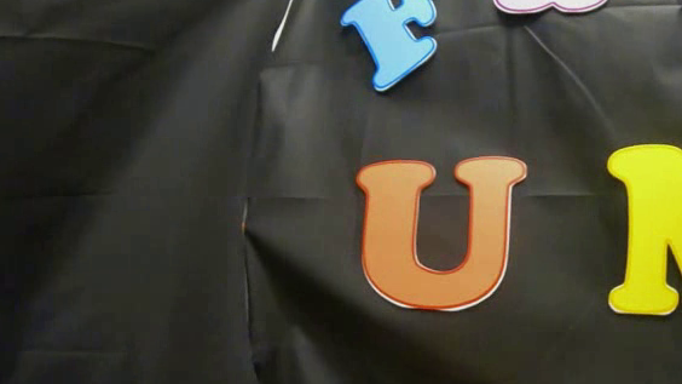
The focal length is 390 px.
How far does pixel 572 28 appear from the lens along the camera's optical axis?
484 mm

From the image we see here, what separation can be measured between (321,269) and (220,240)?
228 mm

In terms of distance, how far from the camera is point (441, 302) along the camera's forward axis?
21.55 inches

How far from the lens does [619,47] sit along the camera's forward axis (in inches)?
16.94

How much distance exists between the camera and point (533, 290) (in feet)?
1.518

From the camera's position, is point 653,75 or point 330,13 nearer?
point 653,75

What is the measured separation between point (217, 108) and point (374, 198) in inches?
16.24

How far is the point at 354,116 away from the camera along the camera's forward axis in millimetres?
713

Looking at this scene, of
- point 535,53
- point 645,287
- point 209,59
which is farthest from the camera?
point 209,59

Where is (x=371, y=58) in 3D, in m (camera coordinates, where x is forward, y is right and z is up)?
(0.725, 0.040, 0.297)

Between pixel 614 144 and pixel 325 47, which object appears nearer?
pixel 614 144

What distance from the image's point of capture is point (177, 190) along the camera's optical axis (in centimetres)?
70.3

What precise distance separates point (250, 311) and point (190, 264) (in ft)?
0.565

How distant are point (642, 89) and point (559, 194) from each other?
8.72 inches

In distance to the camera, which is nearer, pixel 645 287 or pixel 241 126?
pixel 645 287

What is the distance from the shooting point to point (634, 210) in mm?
390

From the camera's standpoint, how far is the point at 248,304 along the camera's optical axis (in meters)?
0.762

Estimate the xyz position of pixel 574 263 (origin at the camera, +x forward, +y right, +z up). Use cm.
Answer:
(43.5, 31.0, -10.2)

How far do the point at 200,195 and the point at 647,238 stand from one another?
76.2cm

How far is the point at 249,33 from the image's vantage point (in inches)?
32.39

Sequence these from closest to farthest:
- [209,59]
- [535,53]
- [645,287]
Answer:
[645,287]
[535,53]
[209,59]

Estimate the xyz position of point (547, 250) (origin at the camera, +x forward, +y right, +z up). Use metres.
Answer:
(0.462, 0.278, -0.085)

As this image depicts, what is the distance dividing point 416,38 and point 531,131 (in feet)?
1.029
